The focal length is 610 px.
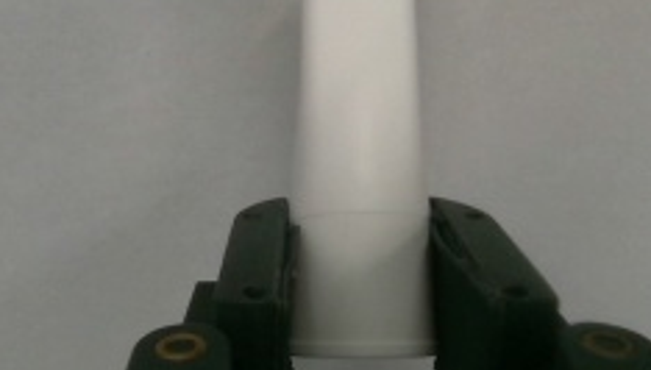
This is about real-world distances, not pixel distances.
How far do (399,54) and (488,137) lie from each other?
63 millimetres

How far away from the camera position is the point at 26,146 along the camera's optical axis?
0.421 ft

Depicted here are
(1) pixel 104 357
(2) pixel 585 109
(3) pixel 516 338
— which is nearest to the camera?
(3) pixel 516 338

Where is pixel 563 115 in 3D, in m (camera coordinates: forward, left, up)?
(0.147, -0.056, 0.016)

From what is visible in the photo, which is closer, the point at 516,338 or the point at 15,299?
the point at 516,338

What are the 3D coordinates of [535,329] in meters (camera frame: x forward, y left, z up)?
(0.069, -0.024, -0.017)

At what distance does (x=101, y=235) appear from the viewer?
0.412 feet

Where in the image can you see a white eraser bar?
(354, 90)

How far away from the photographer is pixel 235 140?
0.135 meters

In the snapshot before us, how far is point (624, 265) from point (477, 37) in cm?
6.3

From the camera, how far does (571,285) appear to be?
0.136m

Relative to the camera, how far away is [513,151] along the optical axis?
5.62 inches

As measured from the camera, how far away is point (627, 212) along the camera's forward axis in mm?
143

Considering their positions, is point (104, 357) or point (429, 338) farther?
point (104, 357)

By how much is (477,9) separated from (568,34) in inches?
0.92

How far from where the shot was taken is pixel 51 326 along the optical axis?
0.393 feet

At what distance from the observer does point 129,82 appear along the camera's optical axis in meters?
0.135
